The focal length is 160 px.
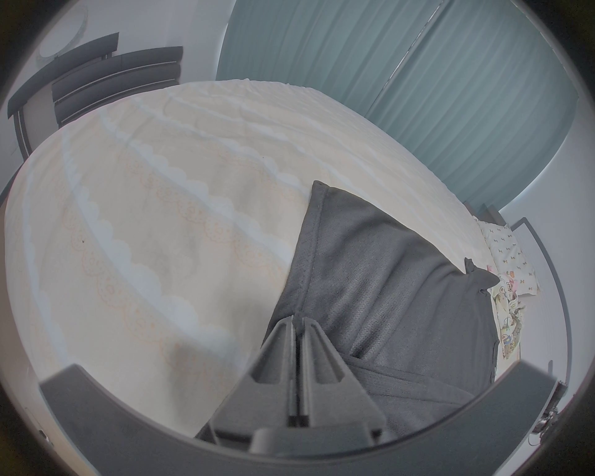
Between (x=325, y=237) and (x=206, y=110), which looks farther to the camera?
(x=206, y=110)

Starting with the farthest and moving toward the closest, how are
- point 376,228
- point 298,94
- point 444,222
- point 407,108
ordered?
point 407,108
point 298,94
point 444,222
point 376,228

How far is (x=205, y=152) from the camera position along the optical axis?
14.8cm

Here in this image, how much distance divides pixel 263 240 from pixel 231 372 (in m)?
0.09

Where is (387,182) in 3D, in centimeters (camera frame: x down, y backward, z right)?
(-11.0, -28.4, 18.0)

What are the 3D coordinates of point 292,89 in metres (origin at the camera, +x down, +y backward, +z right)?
(-0.683, -0.574, -0.021)

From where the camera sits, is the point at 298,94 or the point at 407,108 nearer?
the point at 298,94

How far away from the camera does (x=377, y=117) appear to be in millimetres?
1042

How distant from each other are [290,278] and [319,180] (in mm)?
132

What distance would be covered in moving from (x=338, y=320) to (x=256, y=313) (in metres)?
0.05

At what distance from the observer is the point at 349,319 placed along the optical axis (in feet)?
0.33

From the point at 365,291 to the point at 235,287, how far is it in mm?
97

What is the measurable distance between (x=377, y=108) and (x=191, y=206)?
5.051ft

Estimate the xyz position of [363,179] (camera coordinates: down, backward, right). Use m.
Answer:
(-0.094, -0.242, 0.108)

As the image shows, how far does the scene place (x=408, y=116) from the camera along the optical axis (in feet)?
3.04

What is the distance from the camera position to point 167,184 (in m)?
0.11

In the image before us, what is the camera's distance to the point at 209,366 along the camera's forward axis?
67mm

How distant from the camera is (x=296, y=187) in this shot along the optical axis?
0.553 feet

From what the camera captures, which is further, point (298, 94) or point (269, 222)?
point (298, 94)

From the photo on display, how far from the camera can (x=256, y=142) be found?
0.19 metres

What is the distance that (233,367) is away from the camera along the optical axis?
2.81 inches

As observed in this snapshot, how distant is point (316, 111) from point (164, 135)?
0.45 metres

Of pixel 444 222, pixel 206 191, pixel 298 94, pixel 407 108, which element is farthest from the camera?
pixel 407 108
